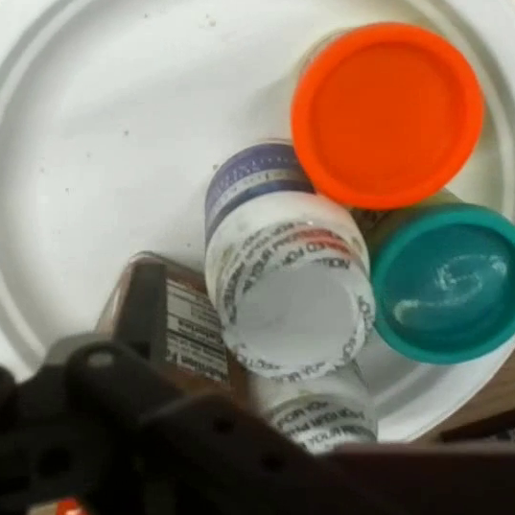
<question>Is a right pan the correct fix for the teal-lidded jar at (456, 284) being off-centre?</question>
<answer>yes</answer>
<question>To group a napkin with the teal-lidded jar at (456, 284), which side of the photo, right or left, should it be placed on?</question>
<answer>right</answer>
